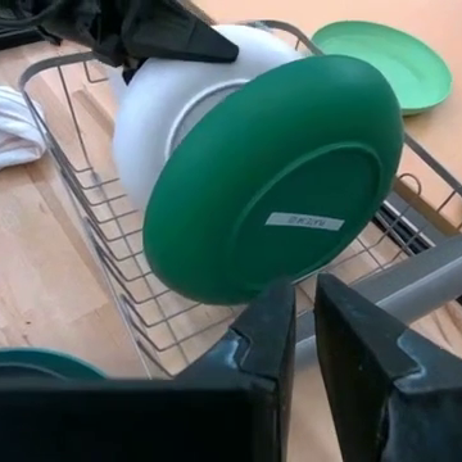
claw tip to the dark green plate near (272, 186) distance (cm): 18
